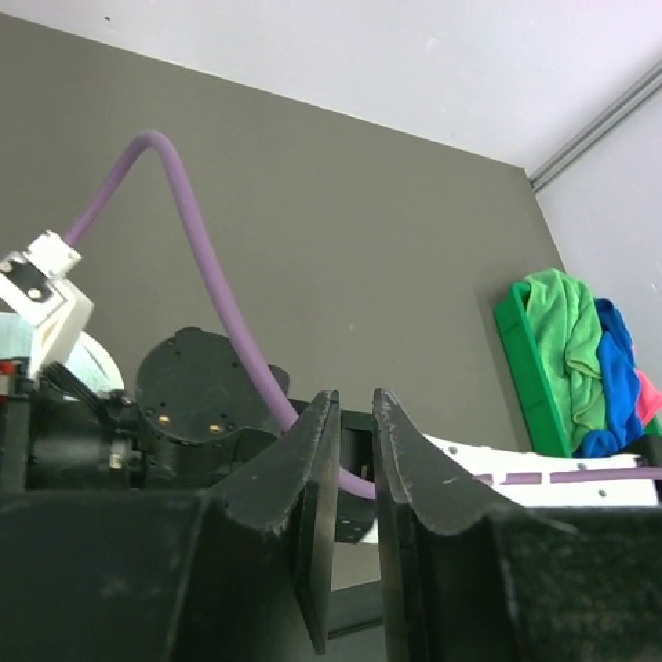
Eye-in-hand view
Can u tell how long the cloth at pixel (x=560, y=309) is
Reply in plain English.

The length of the cloth at pixel (x=560, y=309) is about 263 millimetres.

Estimate depth: the cloth at pixel (x=560, y=309). Reply in plain English.

Along the camera's viewing axis, the cloth at pixel (x=560, y=309) is 832 millimetres out.

